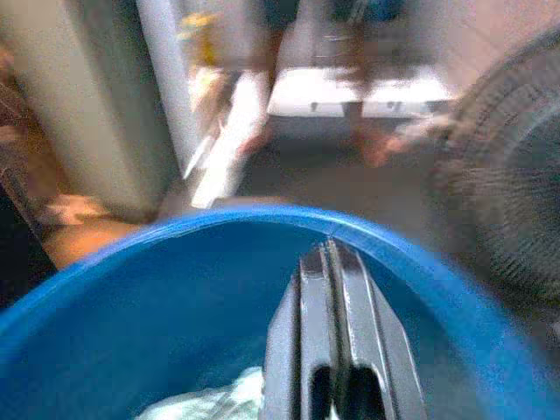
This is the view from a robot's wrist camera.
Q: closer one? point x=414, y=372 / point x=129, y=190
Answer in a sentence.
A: The closer one is point x=414, y=372.
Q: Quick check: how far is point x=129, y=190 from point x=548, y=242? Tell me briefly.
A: Looks like 91.2 centimetres.
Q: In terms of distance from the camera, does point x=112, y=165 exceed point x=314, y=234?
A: Yes
